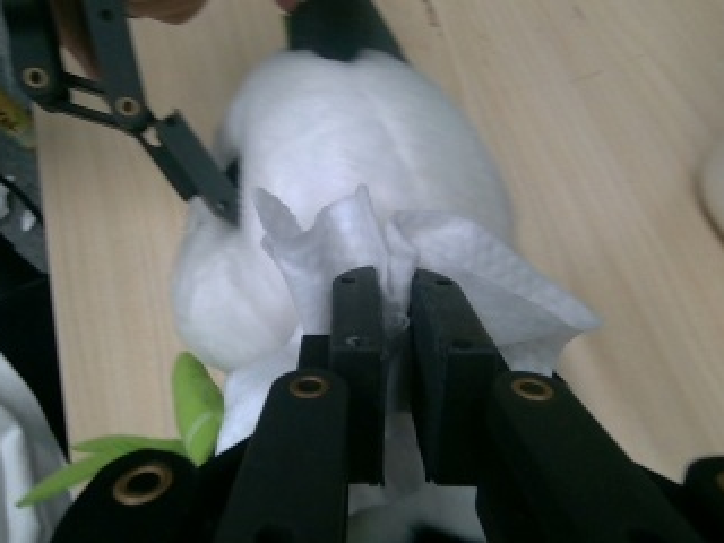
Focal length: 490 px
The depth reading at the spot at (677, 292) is 24 cm.
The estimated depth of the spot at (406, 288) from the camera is 10 cm.
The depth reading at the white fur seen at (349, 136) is 14 cm.
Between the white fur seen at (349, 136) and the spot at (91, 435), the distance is 20 cm.
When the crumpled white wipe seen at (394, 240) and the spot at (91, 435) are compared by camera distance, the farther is the spot at (91, 435).
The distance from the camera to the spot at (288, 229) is 11 cm.
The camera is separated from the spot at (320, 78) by 15 cm.
